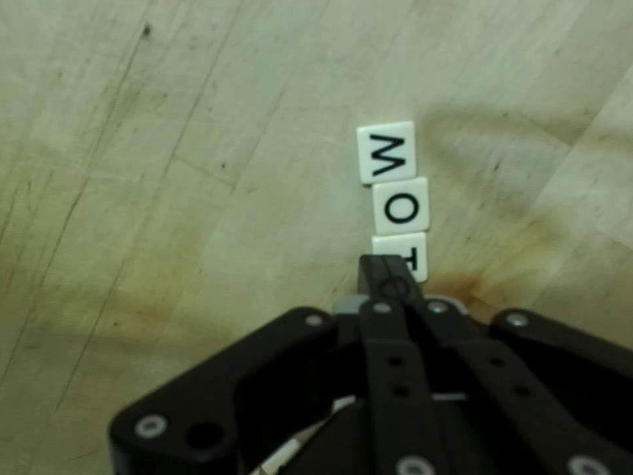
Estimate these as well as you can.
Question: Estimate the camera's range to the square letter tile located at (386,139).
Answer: 15.9 cm

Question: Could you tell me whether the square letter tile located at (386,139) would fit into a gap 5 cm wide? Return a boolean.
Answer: True

